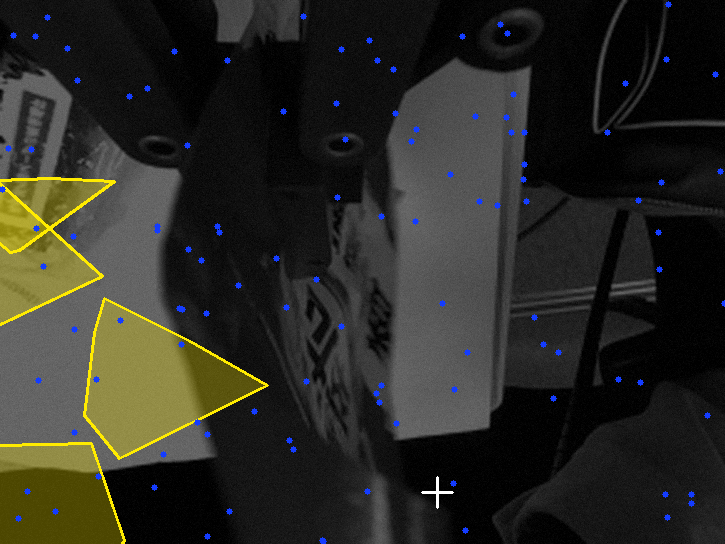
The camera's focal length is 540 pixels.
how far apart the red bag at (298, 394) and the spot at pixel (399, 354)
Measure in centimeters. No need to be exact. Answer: 34cm.
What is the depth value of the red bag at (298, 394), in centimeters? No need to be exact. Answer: 8cm.
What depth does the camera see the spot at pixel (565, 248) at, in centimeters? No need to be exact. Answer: 130cm.
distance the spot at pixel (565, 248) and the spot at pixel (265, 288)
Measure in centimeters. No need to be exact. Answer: 132cm.
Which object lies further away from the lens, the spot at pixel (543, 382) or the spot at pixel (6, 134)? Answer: The spot at pixel (543, 382).
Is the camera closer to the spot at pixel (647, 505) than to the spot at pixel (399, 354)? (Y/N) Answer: Y.
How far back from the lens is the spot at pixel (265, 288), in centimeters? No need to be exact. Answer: 8cm.
